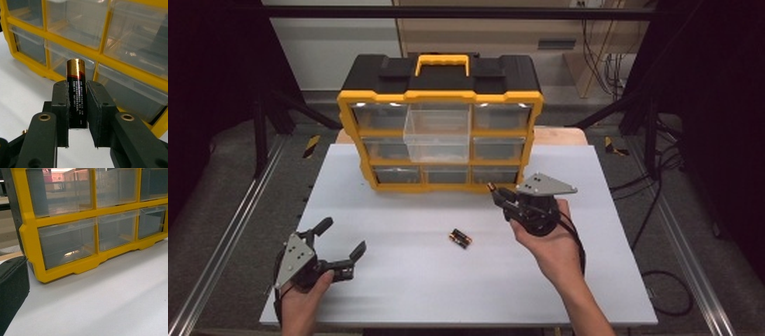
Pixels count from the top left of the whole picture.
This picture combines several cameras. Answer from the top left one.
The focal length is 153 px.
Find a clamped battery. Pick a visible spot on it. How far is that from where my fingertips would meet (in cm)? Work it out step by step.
Where the fingertips would meet: pixel (75, 92), depth ≈ 11.2 cm
Clamped battery: pixel (77, 94), depth ≈ 8.7 cm
Forward = object depth - fingertip depth = 8.7 - 11.2 = -2.5 cm
Right of the fingertips ≈ -0.1 cm
Down from the fingertips ≈ 0.0 cm
Straight-line distance = √(forward² + right² + down²) = √((-2.5)² + (-0.1)² + 0.0²) = 2.5 cm
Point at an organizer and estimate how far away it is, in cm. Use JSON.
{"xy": [140, 52], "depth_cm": 20.3}
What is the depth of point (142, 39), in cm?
19.1
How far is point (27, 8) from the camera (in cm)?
30.1
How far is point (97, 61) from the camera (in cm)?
24.9
